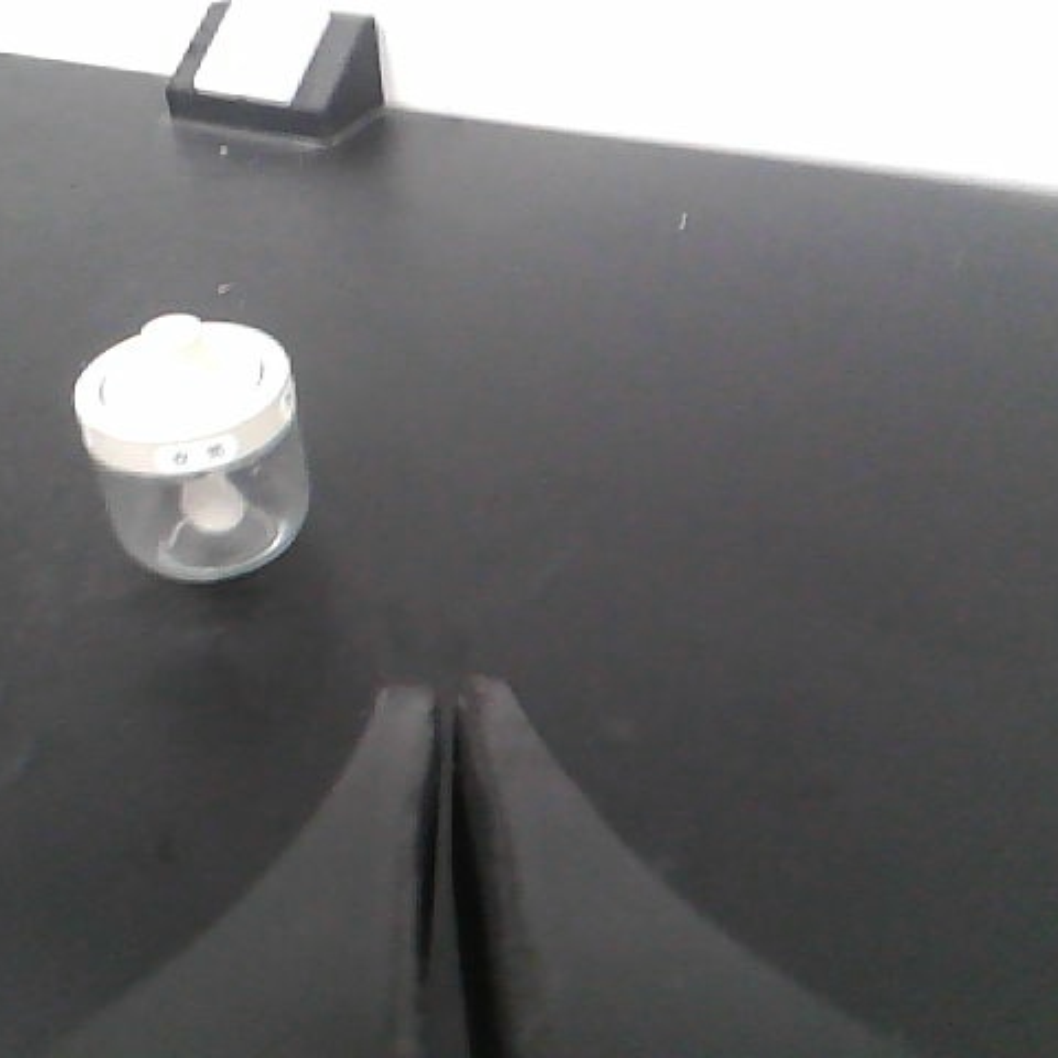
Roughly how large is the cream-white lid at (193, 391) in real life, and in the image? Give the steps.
Real size ≈ 7.9 cm
Opposite edges: (76, 414), (290, 374)
Size in pixels = √((290 - 76)² + (414 - 374)²) = 218 px
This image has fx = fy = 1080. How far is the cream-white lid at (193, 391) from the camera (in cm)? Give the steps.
Distance = focal length · real size / size in pixels = 1080 · 7.9 / 218 = 39.1 cm
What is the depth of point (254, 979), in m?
0.073
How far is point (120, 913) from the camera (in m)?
0.332
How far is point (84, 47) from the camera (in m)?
0.968
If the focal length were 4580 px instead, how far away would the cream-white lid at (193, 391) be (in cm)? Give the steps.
Distance = focal length · real size / size in pixels = 4580 · 7.9 / 218 = 166.0 cm
